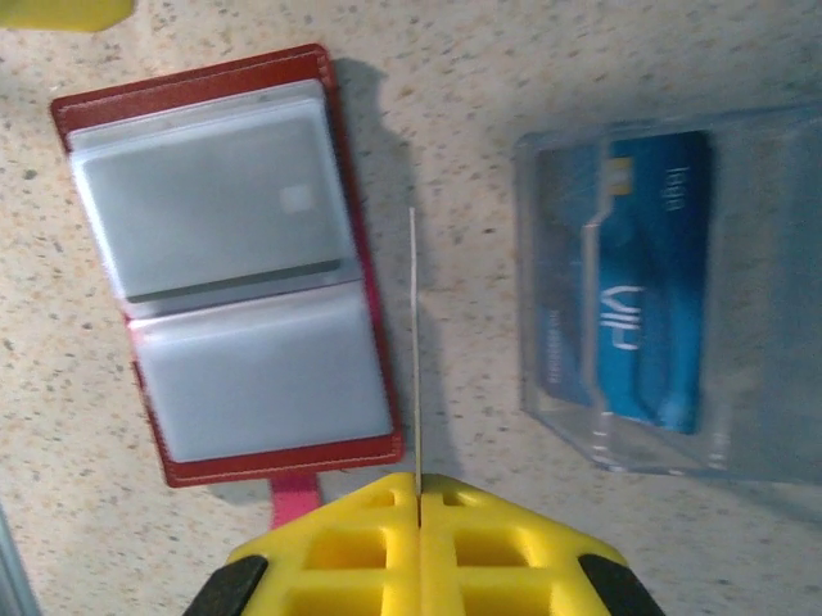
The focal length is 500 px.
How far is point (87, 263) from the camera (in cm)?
20.1
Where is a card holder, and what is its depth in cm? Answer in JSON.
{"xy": [212, 172], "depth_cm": 17.8}
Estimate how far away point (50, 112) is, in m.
0.18
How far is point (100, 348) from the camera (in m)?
0.21
